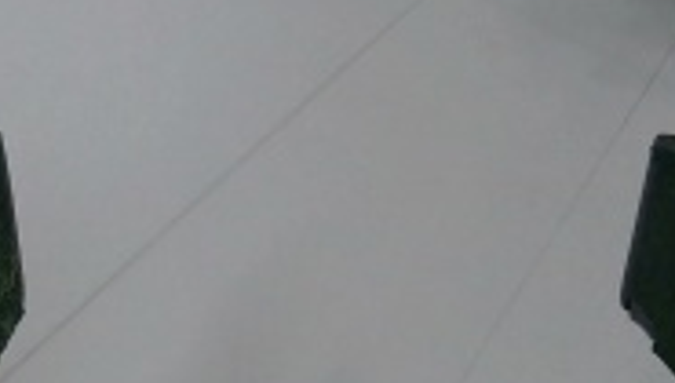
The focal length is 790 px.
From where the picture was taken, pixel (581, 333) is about 0.228 m away.
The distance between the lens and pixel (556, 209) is 0.260 m.
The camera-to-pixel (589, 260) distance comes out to 0.248 m.
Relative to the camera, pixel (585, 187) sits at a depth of 0.269 m.
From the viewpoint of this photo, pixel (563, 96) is 0.300 m away.
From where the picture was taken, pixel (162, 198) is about 0.233 m away.
